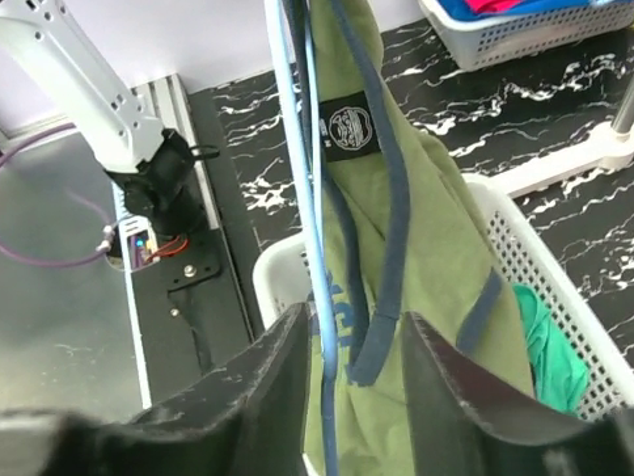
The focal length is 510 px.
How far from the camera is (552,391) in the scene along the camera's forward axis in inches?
16.62

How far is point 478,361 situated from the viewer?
14.64 inches

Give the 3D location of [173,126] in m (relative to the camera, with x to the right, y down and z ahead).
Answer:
(-0.217, -0.169, 0.804)

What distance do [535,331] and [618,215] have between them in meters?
0.237

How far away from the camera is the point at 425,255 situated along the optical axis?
34.4 cm

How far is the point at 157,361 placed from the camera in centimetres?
58.5

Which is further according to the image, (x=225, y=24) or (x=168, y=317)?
(x=225, y=24)

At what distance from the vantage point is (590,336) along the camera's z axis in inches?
16.17

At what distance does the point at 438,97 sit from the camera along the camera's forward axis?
29.09 inches

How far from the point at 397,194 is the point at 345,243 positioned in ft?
0.188

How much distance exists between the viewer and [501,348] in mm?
377

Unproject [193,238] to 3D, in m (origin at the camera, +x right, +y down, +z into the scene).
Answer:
(-0.157, 0.000, 0.668)

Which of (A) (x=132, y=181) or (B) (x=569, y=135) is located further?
(B) (x=569, y=135)

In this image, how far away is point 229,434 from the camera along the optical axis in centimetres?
7.1

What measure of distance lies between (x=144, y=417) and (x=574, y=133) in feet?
2.326

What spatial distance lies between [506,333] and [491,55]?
1.624 feet

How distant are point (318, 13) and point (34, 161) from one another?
2.297 feet

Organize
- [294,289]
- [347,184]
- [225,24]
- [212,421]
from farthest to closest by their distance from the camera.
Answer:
[225,24] > [294,289] > [347,184] > [212,421]

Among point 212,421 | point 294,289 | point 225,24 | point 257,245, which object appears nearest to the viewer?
point 212,421

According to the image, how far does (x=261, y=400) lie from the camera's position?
9.0 centimetres

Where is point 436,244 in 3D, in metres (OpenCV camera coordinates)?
(0.082, 0.005, 0.346)

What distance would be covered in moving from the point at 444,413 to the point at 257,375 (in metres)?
0.035

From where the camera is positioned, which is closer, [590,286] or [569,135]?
[590,286]
